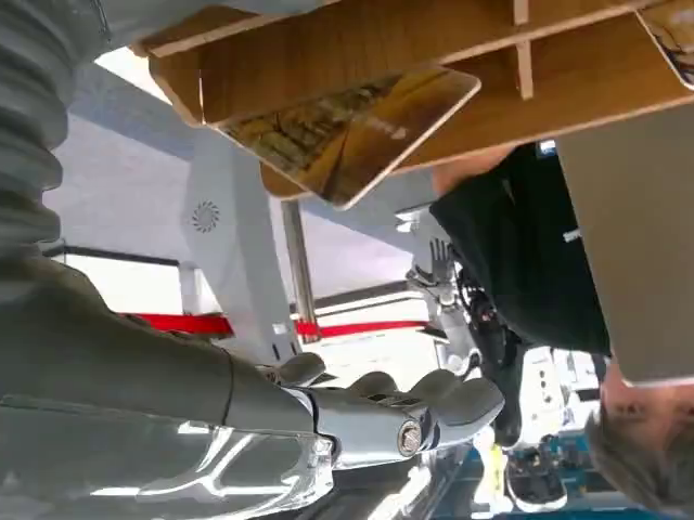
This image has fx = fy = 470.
In terms of distance to the camera, between the spot at pixel [643, 373] and the spot at pixel [532, 105] the larger belongs to the spot at pixel [643, 373].
The depth at the spot at pixel [243, 131] is 15 cm.
Measured point to point, the spot at pixel [549, 83] and the spot at pixel [455, 30] are 4 cm apart.
distance from the spot at pixel [532, 105] to the spot at pixel [428, 37] is roughly 4 cm
The camera is separated from the spot at pixel [564, 124] by 15 cm.
The spot at pixel [549, 83] has a depth from the camera of 15 cm.
The photo places the spot at pixel [428, 37] at a depth of 14 cm.
Going straight from the spot at pixel [564, 124] to the spot at pixel [643, 373] covers 13 cm.
